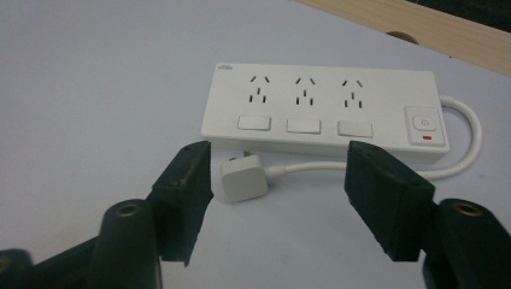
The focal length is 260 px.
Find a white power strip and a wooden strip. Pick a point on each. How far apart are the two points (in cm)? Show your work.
White power strip: at (323, 111), depth ≈ 23.7 cm
Wooden strip: at (422, 28), depth ≈ 33.3 cm
Gap across the image ≈ 19.3 cm
Depth gap = 33.3 - 23.7 = 9.6 cm
Total distance = sqrt(gap across the image^2 + depth gap^2) = sqrt(19.3^2 + 9.6^2) = 21.6 cm
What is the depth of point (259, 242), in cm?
21.7
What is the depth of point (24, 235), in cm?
23.4
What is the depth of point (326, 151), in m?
0.23
